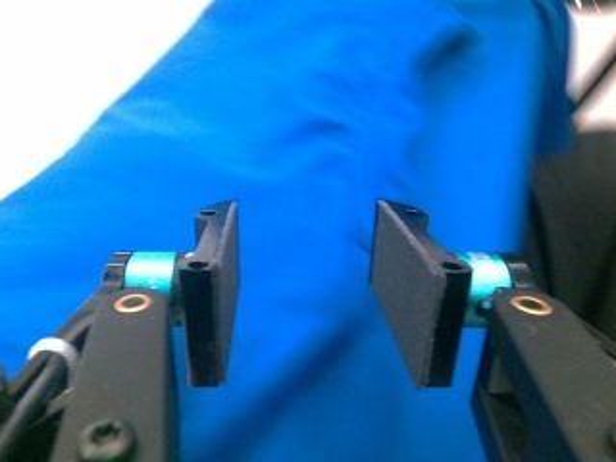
Looking at this photo, is pixel [590, 176] farther from the camera than pixel [283, 114]?
Answer:
yes
In three-dimensional space, how far apart are pixel [216, 218] and pixel [403, 233] (cm)? Roughly is fine. Say it as you would aloud.
Answer:
four centimetres
Is pixel [233, 72] located more distant from the camera compared to pixel [216, 218]?
Answer:
yes
